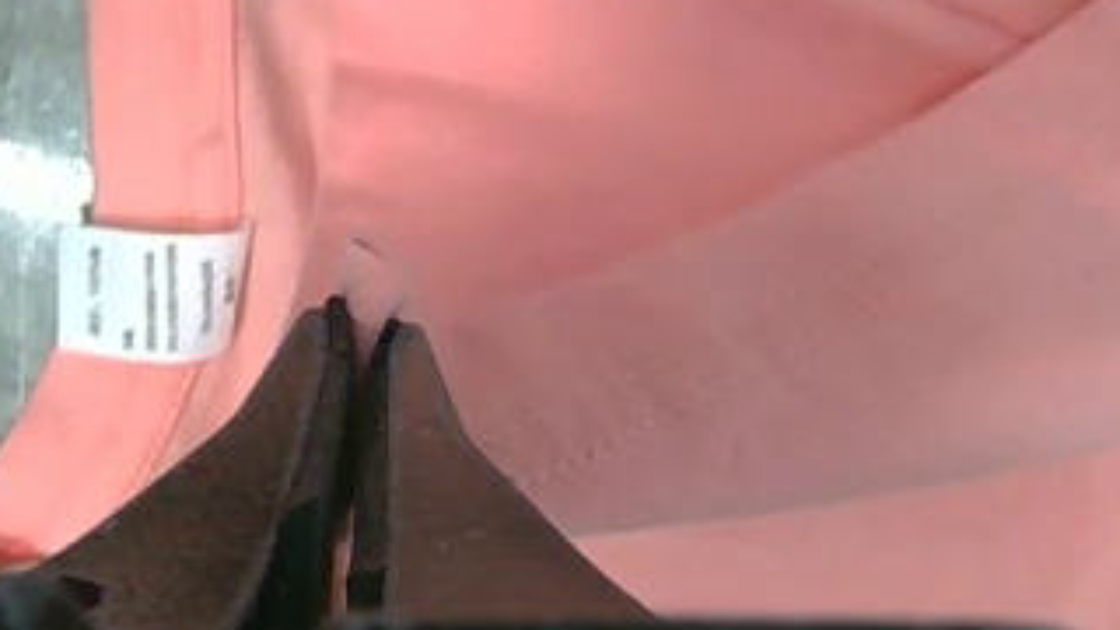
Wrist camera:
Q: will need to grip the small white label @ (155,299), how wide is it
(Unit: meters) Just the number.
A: 0.025
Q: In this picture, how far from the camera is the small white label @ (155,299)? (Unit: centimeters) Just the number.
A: 25.5
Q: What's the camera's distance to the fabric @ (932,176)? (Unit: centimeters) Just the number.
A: 23.1
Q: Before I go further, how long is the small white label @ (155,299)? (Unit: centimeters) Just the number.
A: 3.5
